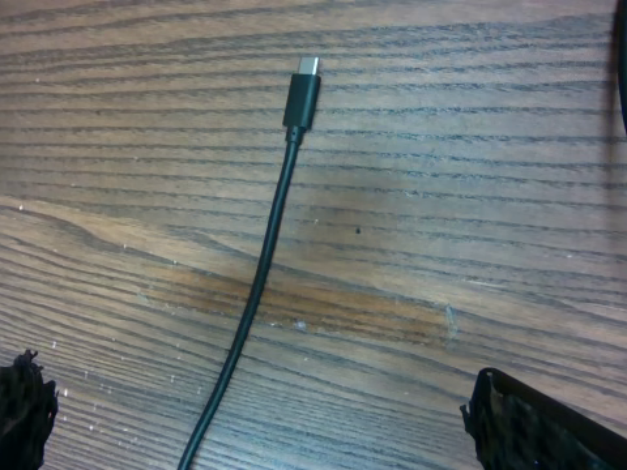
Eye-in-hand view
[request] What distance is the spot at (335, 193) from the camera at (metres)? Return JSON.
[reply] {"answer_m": 0.170}
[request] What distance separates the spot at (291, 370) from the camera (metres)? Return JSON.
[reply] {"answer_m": 0.175}
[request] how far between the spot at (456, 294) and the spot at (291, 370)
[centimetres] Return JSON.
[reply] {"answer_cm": 7.2}
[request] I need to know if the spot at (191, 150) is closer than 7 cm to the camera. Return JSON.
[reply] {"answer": false}
